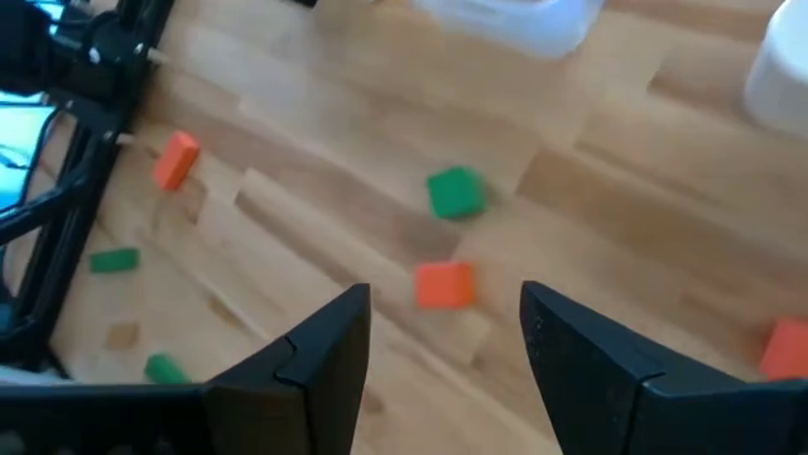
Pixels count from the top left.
Would pulling the white bin @ (543, 25) to the left bring it closer to the centre of the photo?
yes
If a robot asked for the rightmost of the red block @ (784, 364) and the green block @ (456, 187) picked the red block @ (784, 364), did it make a mistake?
no
Which way would a fan aimed from the green block @ (456, 187) at the red block @ (784, 364) push the air, right or left as seen by the camera?
right
